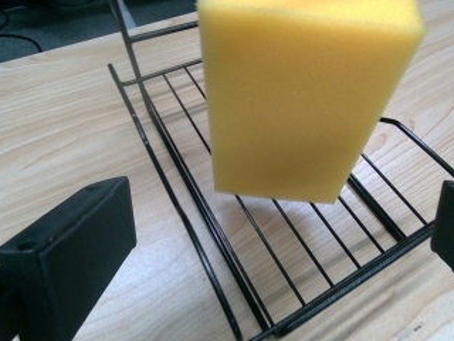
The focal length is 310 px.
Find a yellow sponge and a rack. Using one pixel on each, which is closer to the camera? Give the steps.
Yellow sponge: pixel (307, 58), depth ≈ 10.0 cm
Rack: pixel (304, 250), depth ≈ 19.9 cm
Compare the depths: 10.0 < 19.9
Closer: yellow sponge
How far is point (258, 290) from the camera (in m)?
0.184
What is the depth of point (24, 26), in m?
1.307
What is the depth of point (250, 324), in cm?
17.3
